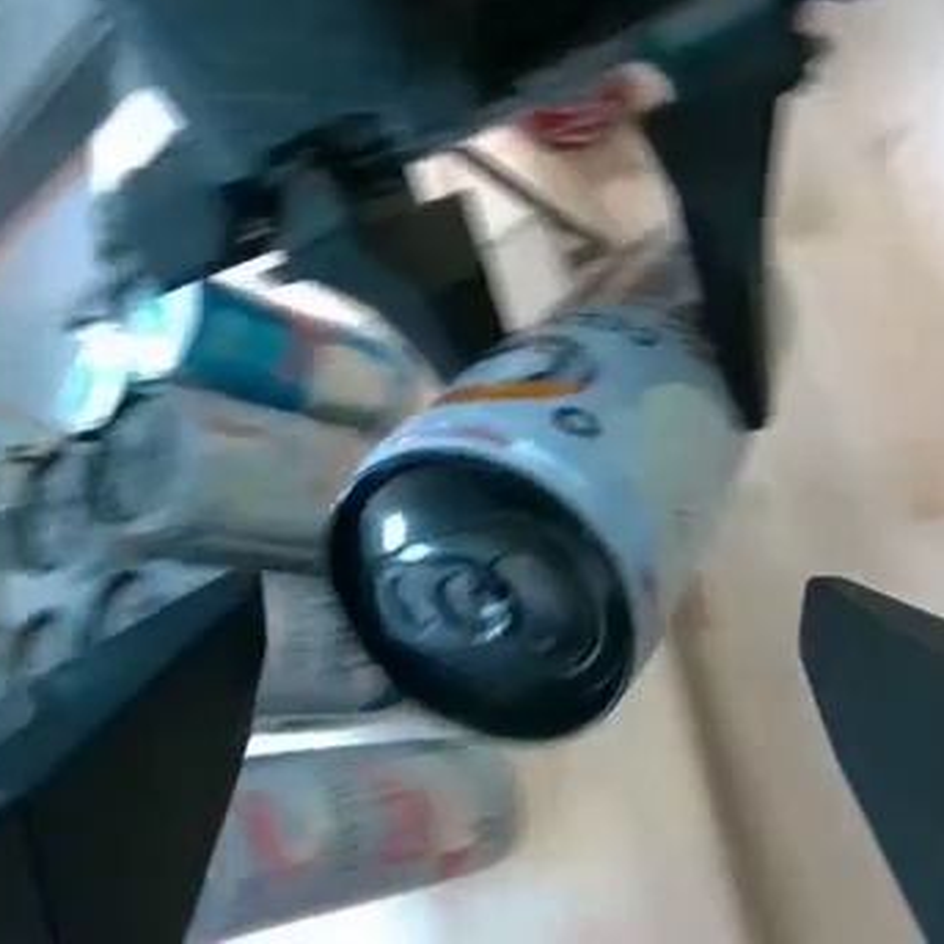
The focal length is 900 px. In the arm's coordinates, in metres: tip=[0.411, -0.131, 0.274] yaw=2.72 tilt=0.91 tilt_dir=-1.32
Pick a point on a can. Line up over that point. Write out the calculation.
Can: pixel (529, 507)
Spot straight below the gripper: (645, 633)
Offset right in the picture ≈ -0.011 m
Offset up in the picture ≈ 0.018 m
Picture right, in the arm's axes = (cos(yaw), sin(yaw)) = (cos(2.72), sin(2.72)) = (-0.912, 0.409)
Picture up, in the arm's axes = (-sin(yaw), cos(yaw)) = (-0.409, -0.912)
Move = offset right * picture right + offset up * picture up = -0.011 * (-0.912, 0.409) + 0.018 * (-0.409, -0.912) = (0.003, -0.021) m
Target = tip + move = (0.411, -0.131) + (0.003, -0.021) = (0.414, -0.152) m
Length of the move = sqrt(0.003^2 + (-0.021)^2) = 0.021 m
Already lined up (within 0.02 m)? 0.021 >= 0.02, so no
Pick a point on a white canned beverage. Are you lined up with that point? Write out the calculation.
White canned beverage: pixel (221, 472)
Spot straight below the gripper: (645, 633)
Offset right in the picture ≈ -0.206 m
Offset up in the picture ≈ 0.082 m
Picture right, in the arm's axes = (cos(yaw), sin(yaw)) = (cos(2.72), sin(2.72)) = (-0.912, 0.409)
Picture up, in the arm's axes = (-sin(yaw), cos(yaw)) = (-0.409, -0.912)
Move = offset right * picture right + offset up * picture up = -0.206 * (-0.912, 0.409) + 0.082 * (-0.409, -0.912) = (0.154, -0.159) m
Target = tip + move = (0.411, -0.131) + (0.154, -0.159) = (0.565, -0.290) m
Length of the move = sqrt(0.154^2 + (-0.159)^2) = 0.221 m
Lined up (within 0.02 m)? 0.221 >= 0.02, so no
